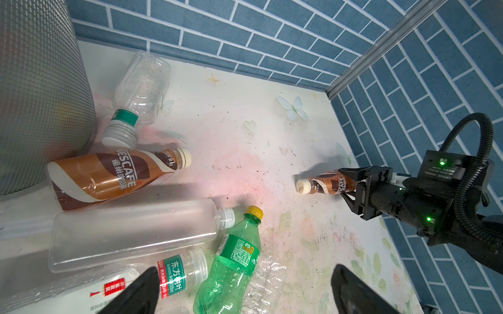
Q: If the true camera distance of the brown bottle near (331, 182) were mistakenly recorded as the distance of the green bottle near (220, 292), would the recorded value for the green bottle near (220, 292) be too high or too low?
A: too high
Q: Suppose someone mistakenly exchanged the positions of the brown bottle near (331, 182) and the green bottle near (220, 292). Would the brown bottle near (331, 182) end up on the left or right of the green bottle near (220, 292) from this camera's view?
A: left
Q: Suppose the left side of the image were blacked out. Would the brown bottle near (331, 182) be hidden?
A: no
